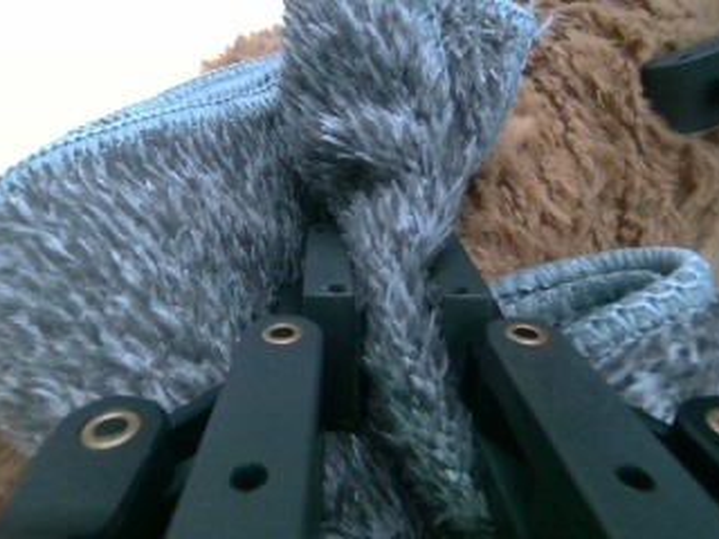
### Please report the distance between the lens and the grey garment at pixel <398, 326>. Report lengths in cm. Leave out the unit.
8.5

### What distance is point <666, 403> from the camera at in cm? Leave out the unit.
9.0

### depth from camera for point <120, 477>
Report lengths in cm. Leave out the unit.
5.3

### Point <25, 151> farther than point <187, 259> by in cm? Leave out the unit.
13.2

